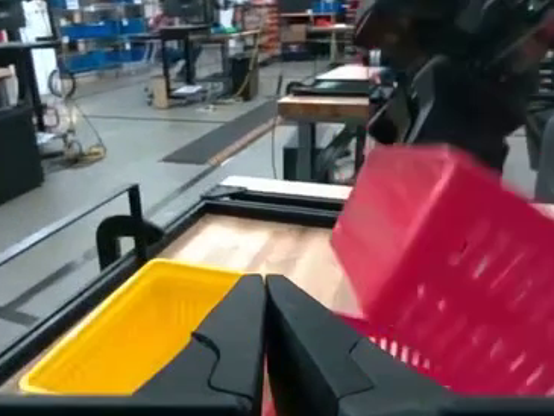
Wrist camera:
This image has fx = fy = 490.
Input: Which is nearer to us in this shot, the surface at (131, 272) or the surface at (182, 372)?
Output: the surface at (182, 372)
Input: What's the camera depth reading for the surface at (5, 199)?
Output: 319.6 cm
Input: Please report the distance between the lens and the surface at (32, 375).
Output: 26.4 cm
